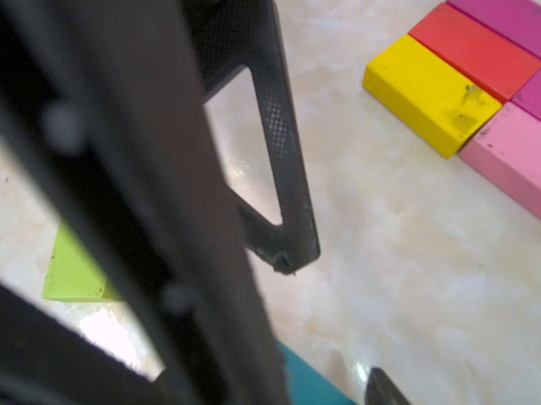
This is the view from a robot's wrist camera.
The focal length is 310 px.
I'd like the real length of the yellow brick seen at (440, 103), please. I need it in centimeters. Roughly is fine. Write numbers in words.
Six centimetres.

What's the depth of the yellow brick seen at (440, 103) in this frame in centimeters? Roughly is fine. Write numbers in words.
Fifteen centimetres.

